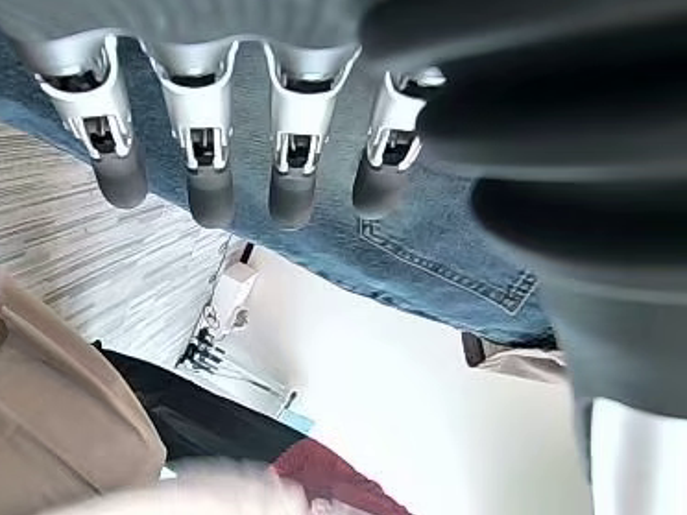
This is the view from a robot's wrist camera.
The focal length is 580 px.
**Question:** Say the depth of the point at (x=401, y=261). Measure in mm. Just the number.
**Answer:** 410

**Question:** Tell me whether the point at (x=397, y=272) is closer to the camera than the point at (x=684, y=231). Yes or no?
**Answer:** no

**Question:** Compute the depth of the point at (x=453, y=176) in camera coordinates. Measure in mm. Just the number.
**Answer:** 360

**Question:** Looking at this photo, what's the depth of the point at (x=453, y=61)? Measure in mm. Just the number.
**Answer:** 71

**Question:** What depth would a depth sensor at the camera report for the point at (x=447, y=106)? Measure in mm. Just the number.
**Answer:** 79

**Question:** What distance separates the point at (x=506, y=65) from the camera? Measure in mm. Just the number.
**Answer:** 68

